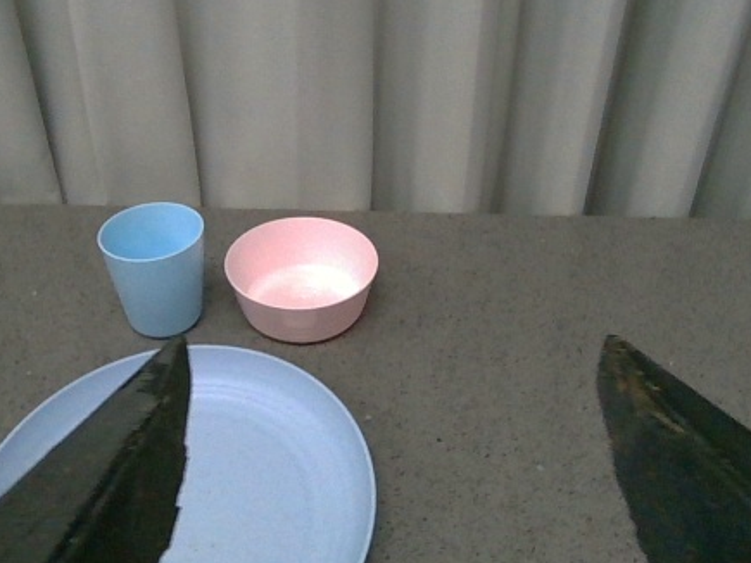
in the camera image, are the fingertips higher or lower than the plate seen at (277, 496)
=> higher
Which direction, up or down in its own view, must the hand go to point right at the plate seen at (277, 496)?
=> down
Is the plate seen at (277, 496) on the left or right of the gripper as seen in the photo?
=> left
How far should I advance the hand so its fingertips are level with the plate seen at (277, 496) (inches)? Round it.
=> 7 inches
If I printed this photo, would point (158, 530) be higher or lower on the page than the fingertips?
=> lower
